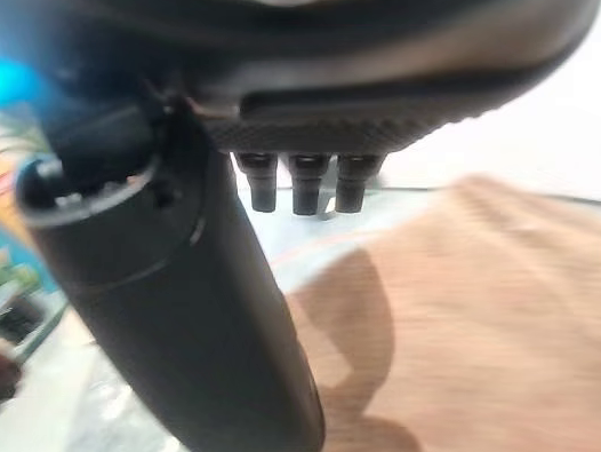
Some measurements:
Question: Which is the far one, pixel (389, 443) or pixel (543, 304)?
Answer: pixel (543, 304)

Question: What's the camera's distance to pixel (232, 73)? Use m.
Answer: Pixel (232, 73) sits about 0.047 m away.

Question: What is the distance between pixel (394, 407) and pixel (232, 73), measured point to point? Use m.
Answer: My estimate is 0.142 m.

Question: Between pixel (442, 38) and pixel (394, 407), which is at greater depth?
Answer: pixel (394, 407)

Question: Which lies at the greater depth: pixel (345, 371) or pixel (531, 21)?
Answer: That's pixel (345, 371).

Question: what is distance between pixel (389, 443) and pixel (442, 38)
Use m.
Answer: Roughly 0.138 m in a straight line.

